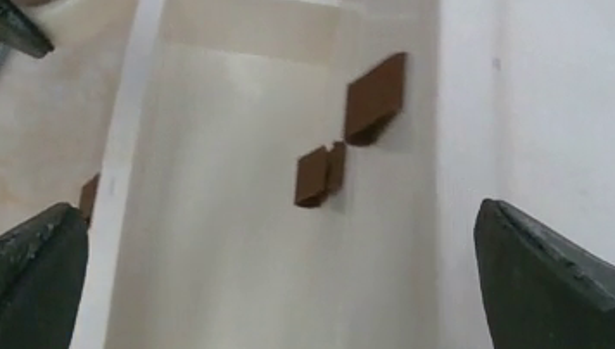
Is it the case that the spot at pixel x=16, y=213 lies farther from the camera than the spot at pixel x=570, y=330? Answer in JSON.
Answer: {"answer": true}
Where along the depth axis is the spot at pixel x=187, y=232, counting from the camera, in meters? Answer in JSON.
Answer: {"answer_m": 0.420}
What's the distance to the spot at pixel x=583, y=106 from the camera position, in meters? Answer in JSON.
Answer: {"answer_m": 0.210}
